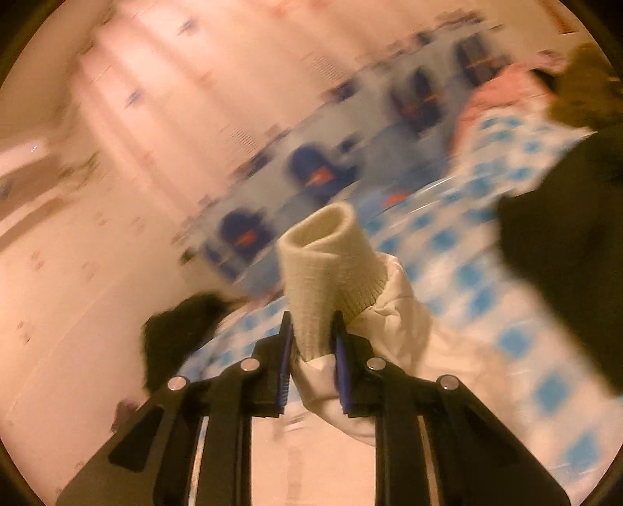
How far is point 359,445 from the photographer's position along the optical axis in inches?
11.88

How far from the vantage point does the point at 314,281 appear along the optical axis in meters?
0.10

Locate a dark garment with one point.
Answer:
(572,249)

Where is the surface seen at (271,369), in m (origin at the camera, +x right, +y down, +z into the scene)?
(-0.014, 0.038, 0.077)

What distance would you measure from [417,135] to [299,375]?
0.86m

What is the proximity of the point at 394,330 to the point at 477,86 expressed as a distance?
1064 millimetres

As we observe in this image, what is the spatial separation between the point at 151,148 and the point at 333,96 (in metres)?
0.77

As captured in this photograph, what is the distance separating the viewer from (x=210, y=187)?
857 millimetres

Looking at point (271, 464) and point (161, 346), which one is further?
point (161, 346)

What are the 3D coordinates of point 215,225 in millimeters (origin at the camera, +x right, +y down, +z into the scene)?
(-397, -141, 918)

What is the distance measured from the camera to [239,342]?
0.80 metres

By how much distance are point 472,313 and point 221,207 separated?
0.90m

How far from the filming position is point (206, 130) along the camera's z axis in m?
0.75

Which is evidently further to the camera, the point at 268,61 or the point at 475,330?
the point at 268,61

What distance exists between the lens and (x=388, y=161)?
0.75 metres

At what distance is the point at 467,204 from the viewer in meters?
0.46

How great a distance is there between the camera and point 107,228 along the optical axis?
3.384ft

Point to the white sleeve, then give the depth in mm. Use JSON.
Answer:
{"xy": [389, 327], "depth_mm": 125}

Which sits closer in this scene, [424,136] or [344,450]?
[344,450]
